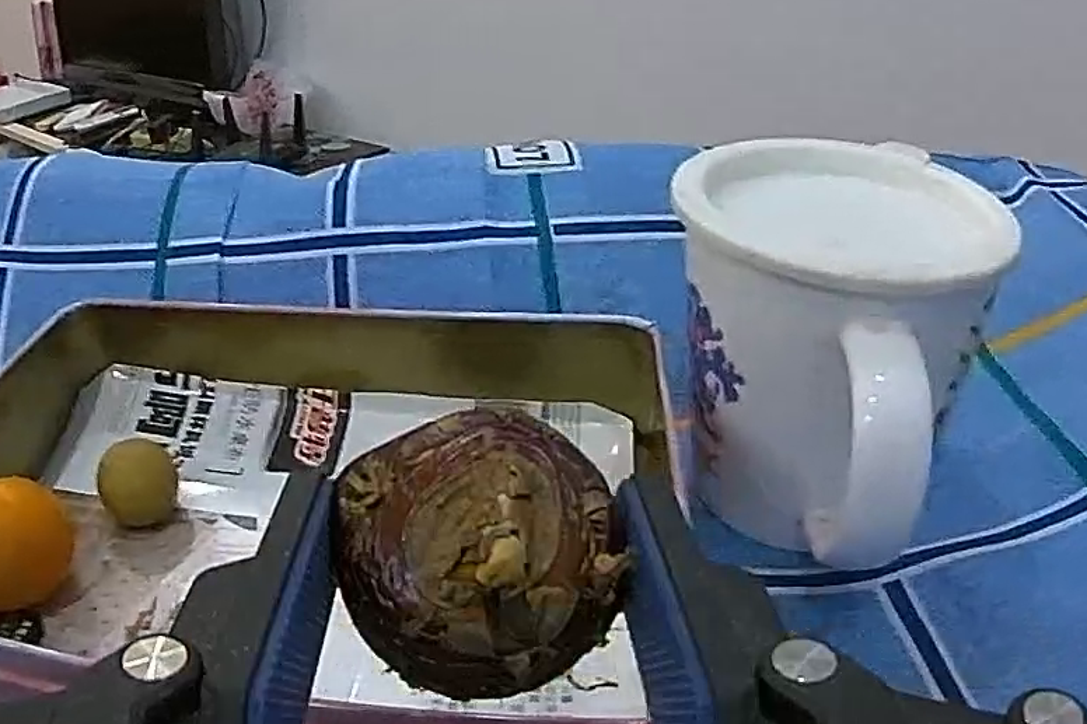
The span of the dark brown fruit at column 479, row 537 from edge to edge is 0.04 metres.
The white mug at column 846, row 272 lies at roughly 0.18 metres from the camera.
